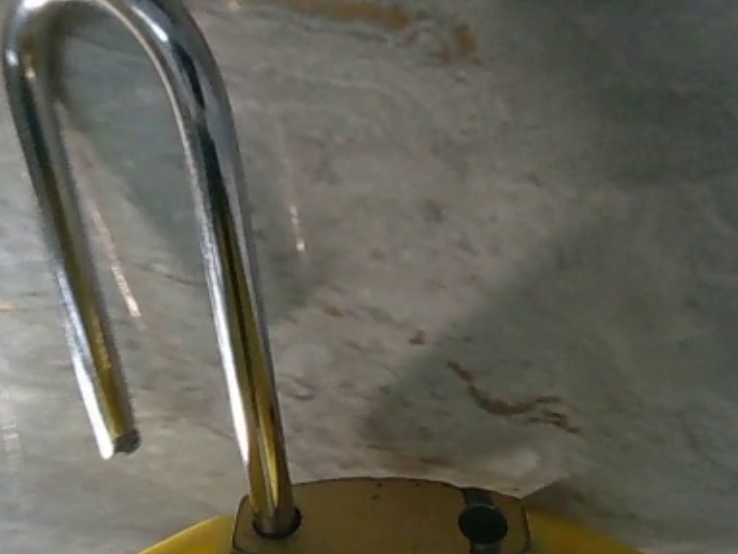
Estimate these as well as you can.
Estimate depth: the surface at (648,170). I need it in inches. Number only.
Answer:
2.4
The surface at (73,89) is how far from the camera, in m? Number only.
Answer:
0.066
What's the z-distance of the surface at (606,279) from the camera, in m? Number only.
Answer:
0.068
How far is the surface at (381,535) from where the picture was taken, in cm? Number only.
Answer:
7.5
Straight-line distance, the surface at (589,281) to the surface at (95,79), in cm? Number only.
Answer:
4.7
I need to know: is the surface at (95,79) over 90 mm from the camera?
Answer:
no
